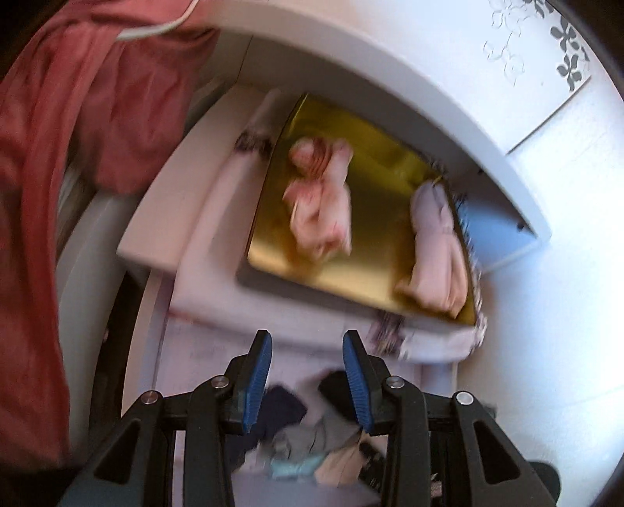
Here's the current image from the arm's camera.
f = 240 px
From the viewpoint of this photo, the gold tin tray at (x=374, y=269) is 0.277m away.
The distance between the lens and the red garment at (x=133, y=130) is 0.155m.
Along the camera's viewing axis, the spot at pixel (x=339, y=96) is 0.350m out.
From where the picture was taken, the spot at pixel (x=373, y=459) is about 0.214m away.
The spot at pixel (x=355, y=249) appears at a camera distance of 0.276m.
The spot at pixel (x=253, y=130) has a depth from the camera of 0.249m.
